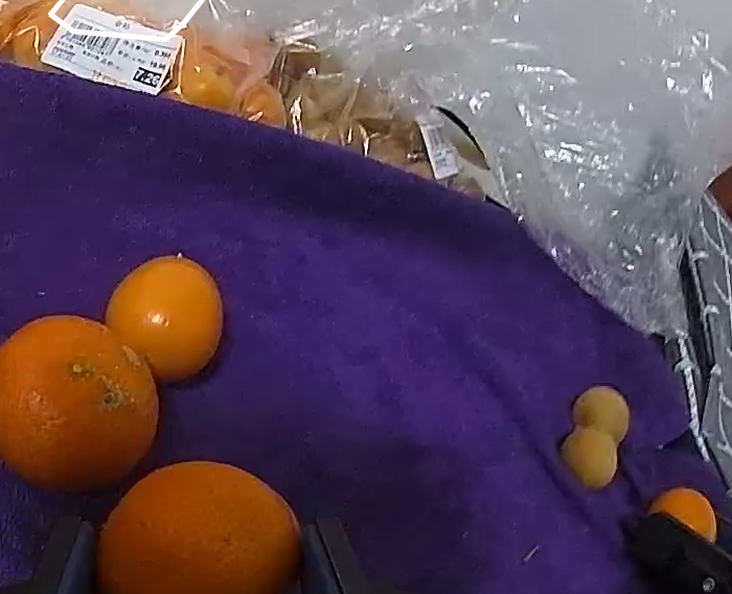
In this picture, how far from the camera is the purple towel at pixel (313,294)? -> Around 24.2 centimeters
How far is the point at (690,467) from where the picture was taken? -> Around 27.5 centimeters
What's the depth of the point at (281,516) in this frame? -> Around 11.5 centimeters
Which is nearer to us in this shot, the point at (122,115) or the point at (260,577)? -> The point at (260,577)
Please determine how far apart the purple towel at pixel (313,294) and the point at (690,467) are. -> Around 19.9 centimeters
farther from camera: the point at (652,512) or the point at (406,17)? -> The point at (406,17)
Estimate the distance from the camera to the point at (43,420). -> Around 11.8 centimeters
